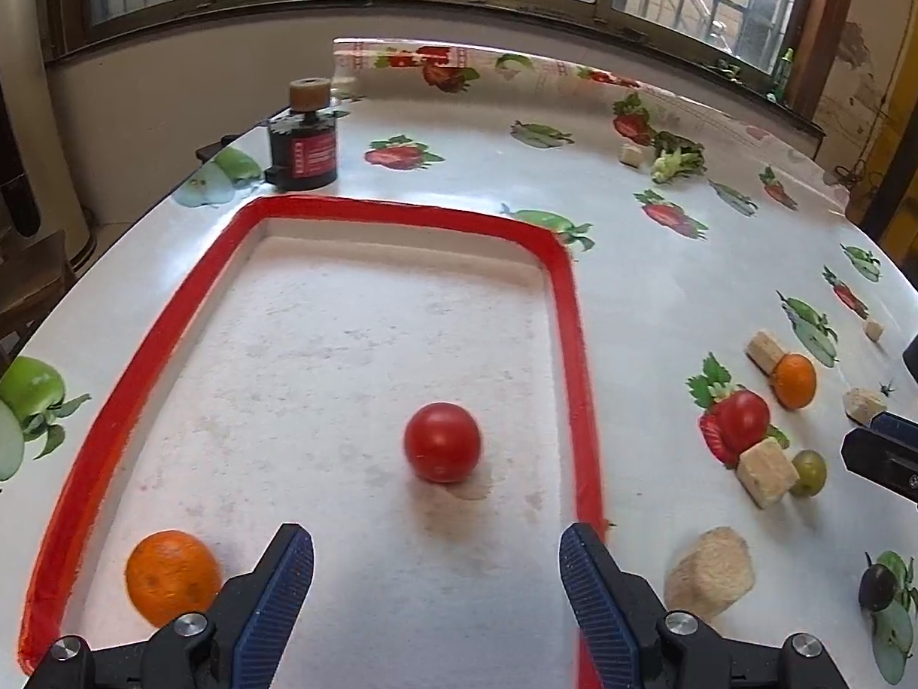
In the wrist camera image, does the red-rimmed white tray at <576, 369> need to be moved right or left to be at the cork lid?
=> Left
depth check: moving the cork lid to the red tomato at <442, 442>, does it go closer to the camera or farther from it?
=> Closer
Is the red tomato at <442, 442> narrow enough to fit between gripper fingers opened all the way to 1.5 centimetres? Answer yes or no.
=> No
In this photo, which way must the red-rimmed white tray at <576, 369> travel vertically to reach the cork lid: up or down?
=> Up
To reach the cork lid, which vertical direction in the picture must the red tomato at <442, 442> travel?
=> Up
